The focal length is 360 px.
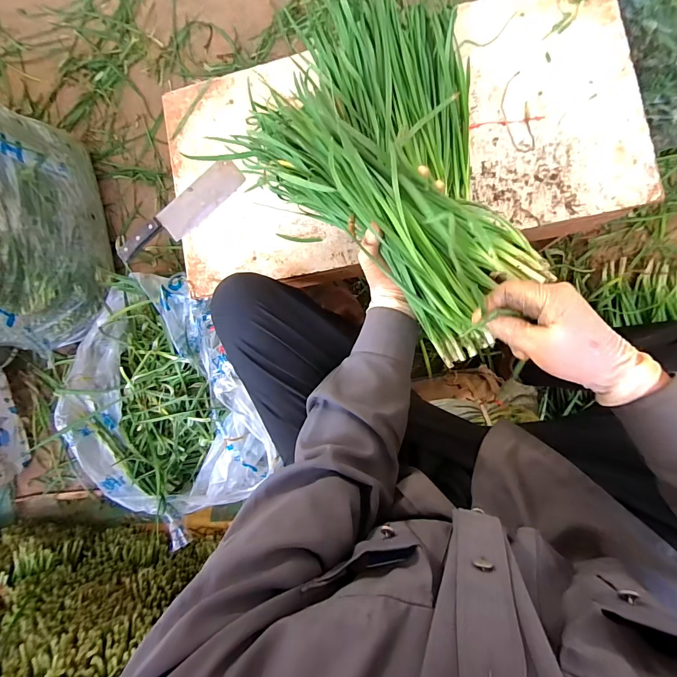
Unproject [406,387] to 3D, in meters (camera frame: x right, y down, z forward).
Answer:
(0.087, 0.063, 0.468)

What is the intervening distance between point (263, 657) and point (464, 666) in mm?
121

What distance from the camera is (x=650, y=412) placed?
0.323m

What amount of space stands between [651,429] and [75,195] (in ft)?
3.830

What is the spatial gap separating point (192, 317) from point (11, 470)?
749mm

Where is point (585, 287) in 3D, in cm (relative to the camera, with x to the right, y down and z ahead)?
(57.9, -12.0, 85.6)

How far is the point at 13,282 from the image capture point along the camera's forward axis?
691mm

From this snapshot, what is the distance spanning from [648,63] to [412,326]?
654 mm

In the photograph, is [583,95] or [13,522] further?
[13,522]

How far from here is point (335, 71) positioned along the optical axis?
607 millimetres

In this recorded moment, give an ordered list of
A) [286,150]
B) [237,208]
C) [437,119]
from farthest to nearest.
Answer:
[237,208]
[437,119]
[286,150]

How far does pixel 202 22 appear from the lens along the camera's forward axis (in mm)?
1005

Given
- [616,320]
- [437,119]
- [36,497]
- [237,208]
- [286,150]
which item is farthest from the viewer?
[36,497]

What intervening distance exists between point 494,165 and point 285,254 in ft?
1.220

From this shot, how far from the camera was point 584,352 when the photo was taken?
12.62 inches

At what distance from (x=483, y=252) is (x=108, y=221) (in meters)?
1.048

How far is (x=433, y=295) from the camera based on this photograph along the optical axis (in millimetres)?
413

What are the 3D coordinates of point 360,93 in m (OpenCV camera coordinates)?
(0.036, -0.404, 0.586)

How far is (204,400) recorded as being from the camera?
0.819 meters

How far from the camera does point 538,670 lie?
7.57 inches

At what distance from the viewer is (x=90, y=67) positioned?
41.12 inches

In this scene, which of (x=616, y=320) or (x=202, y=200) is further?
(x=616, y=320)

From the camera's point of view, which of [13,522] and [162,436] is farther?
[13,522]
